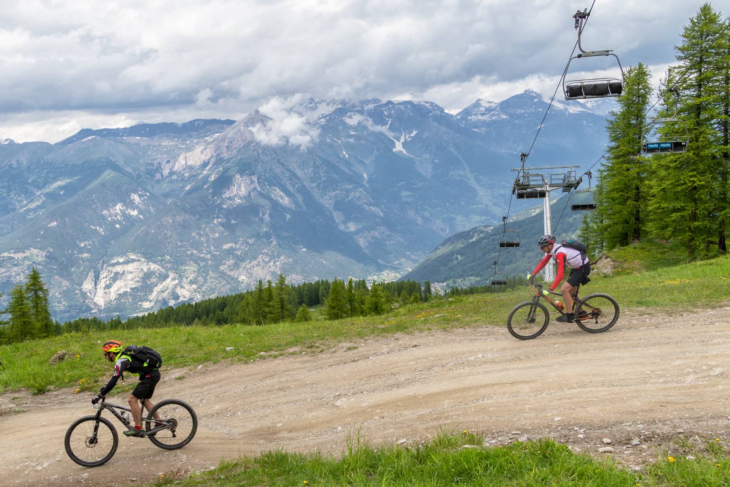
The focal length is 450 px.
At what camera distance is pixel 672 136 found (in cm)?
1961

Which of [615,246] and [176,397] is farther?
[615,246]

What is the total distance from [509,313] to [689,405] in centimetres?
676

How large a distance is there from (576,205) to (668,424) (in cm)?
3715

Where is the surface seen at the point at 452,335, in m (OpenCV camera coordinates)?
(3.38, 3.55, 17.56)

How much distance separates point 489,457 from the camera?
7.20 m

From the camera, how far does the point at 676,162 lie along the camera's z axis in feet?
123

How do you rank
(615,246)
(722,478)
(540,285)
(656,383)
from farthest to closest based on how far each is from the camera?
1. (615,246)
2. (540,285)
3. (656,383)
4. (722,478)

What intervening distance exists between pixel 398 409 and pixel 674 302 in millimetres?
13551

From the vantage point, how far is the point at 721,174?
121 ft

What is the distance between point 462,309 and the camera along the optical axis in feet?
80.1

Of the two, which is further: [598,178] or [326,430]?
[598,178]

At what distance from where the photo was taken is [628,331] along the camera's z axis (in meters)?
14.6

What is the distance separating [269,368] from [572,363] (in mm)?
10086

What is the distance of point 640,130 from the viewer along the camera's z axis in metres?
45.6

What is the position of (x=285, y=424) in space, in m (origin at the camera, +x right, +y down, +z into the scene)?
(-2.05, 4.62, 11.60)

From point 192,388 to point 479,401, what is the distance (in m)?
9.85

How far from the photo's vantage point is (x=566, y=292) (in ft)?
48.0

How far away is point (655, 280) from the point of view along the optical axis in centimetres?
2688

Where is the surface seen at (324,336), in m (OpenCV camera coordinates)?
(-1.81, 4.15, 20.33)

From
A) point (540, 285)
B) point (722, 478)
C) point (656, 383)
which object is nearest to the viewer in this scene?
point (722, 478)

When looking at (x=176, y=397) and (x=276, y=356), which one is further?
(x=276, y=356)

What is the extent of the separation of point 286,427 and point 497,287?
6840 cm
